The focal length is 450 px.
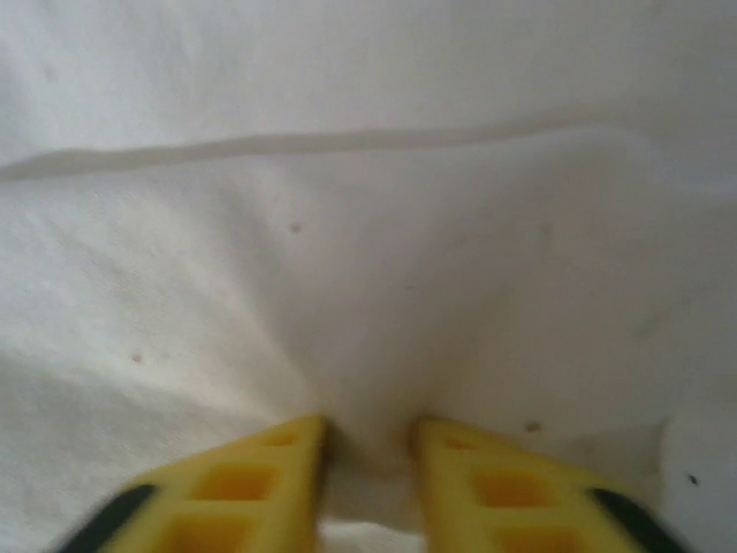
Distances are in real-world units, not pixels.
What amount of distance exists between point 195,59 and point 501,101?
0.203 feet

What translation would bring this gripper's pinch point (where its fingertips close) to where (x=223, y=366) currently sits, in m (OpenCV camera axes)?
(-0.033, -0.014, 0.007)

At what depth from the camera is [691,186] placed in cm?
7.5

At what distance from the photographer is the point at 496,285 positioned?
0.086 metres

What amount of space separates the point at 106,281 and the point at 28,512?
0.067m

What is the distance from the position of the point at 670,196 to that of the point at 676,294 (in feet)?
0.056

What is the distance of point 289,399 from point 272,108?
60mm

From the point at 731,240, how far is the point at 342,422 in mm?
76

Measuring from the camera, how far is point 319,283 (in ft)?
0.299

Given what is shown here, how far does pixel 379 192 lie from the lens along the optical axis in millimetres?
87

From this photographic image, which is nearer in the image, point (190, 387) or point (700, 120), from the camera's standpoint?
point (700, 120)

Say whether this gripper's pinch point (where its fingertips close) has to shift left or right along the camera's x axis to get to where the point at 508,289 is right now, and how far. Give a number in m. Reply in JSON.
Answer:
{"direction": "right", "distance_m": 0.025}

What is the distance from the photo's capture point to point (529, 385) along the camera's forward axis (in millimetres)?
87

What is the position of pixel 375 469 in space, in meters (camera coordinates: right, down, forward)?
(0.002, 0.039, 0.091)

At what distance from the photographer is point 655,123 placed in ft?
0.243

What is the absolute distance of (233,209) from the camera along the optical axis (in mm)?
96

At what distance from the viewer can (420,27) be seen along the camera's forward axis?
80 mm

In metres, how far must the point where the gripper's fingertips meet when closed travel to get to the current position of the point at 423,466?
0.020

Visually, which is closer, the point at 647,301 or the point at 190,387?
the point at 647,301

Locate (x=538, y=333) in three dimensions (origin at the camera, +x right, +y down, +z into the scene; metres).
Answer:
(0.033, 0.011, 0.086)

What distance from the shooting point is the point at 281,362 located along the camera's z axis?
0.095 m

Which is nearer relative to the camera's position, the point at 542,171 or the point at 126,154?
the point at 542,171

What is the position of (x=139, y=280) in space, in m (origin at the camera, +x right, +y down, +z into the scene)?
(-0.052, 0.001, 0.103)

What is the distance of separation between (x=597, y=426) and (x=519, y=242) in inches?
1.49
